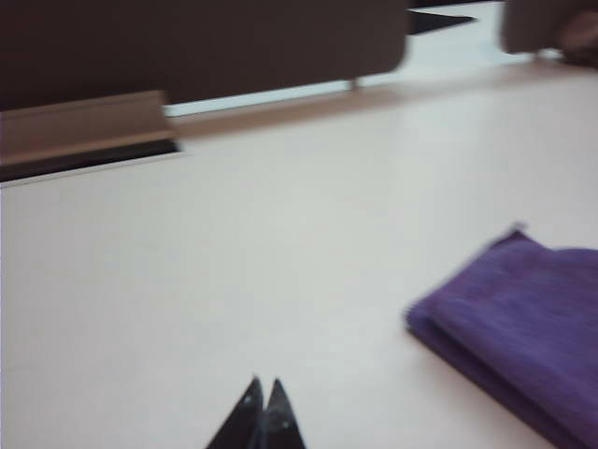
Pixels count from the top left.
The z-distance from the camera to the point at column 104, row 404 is 24.8cm.
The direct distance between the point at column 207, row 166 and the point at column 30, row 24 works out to 27.9cm.
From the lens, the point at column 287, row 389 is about 25.1cm away.
